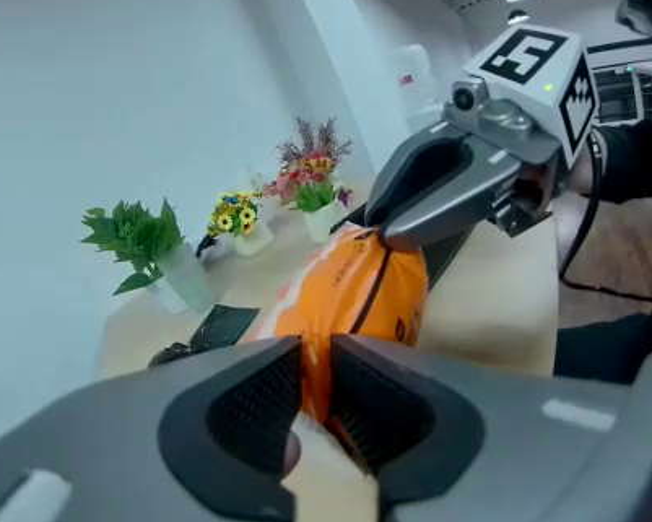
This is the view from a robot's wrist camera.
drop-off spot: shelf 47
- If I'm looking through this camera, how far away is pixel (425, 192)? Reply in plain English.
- The distance between the lens and pixel (425, 192) is 154 mm.
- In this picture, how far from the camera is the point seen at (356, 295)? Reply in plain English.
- The point seen at (356, 295) appears at a camera distance of 142 mm.
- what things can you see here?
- there are three potted plants or flowers, an orange bag, a table, something black and flat, and a gripper with a patterned cube on it.
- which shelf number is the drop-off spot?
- shelf 47
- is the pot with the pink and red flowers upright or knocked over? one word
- upright
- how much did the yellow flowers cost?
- can't tell from the photo
